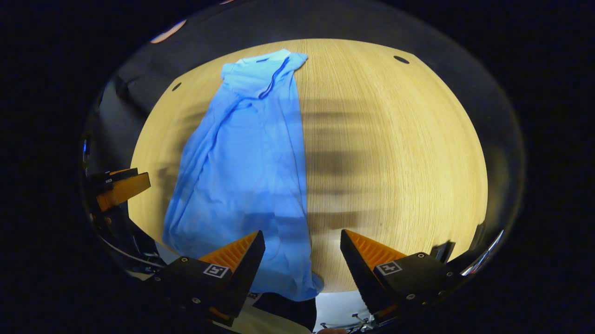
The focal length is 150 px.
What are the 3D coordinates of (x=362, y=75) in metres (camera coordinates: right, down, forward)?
(0.135, -0.228, 0.232)

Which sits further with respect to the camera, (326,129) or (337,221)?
(326,129)

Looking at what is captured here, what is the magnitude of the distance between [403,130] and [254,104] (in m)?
0.251

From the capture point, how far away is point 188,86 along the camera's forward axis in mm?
342

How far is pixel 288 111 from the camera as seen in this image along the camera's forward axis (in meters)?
0.216

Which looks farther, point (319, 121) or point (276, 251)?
point (319, 121)

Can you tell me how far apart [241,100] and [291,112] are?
10.0cm

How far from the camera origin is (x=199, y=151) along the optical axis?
199 mm

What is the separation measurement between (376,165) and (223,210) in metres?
0.220

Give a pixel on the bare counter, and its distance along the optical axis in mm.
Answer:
(395, 153), 180 mm

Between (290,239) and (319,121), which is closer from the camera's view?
(290,239)

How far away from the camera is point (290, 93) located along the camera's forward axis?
9.00 inches

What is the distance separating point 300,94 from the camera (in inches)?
9.23

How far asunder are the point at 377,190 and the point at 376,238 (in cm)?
7.2

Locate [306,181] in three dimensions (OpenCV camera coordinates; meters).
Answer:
(0.010, 0.015, 0.189)

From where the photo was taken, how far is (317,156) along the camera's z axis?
0.197 m

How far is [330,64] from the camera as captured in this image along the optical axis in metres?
0.255

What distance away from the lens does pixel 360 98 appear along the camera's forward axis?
21.5 centimetres

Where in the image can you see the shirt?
[247, 171]
